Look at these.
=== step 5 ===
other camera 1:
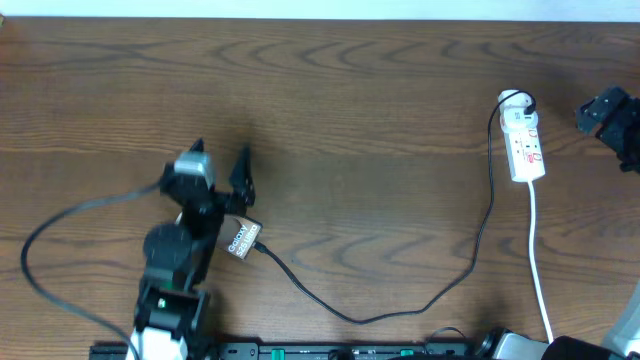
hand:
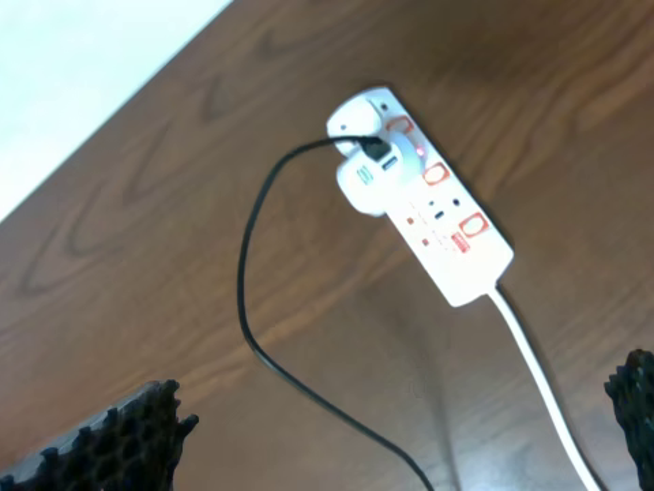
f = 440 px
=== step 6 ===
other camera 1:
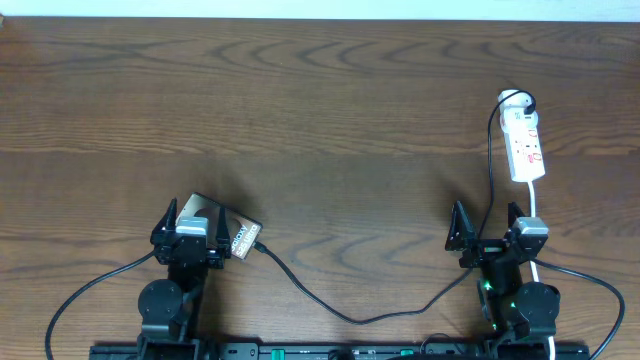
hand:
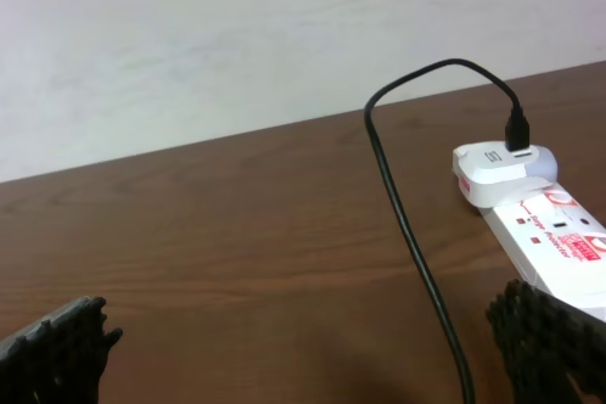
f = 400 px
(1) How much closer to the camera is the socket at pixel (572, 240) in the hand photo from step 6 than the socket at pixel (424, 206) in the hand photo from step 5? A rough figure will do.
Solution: 0.10 m.
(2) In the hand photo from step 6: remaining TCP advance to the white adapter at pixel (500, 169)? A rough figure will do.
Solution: 0.21 m.
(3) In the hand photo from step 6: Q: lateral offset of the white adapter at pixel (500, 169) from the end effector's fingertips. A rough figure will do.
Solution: Right: 0.16 m.
